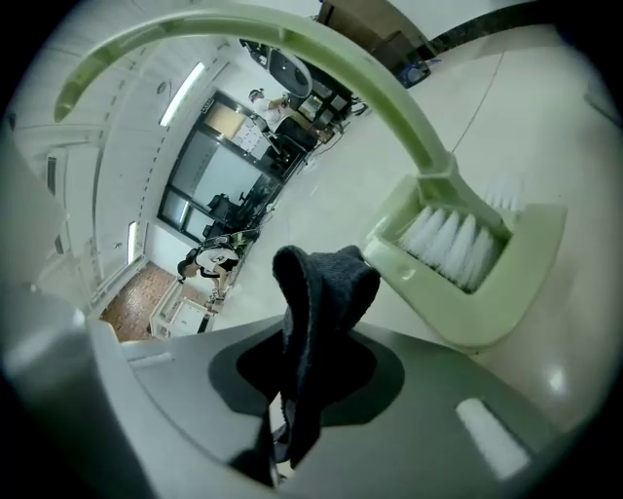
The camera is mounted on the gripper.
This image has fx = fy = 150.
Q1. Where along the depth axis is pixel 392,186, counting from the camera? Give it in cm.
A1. Approximately 25.7 cm.

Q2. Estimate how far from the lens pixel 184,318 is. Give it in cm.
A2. Roughly 249.1 cm.

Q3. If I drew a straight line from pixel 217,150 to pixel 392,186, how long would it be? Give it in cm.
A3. 379.2 cm or so.

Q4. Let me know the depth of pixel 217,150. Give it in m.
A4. I'd say 2.584 m.

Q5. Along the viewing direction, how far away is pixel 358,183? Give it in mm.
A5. Pixel 358,183 sits about 377 mm away.

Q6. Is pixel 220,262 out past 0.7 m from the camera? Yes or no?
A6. yes

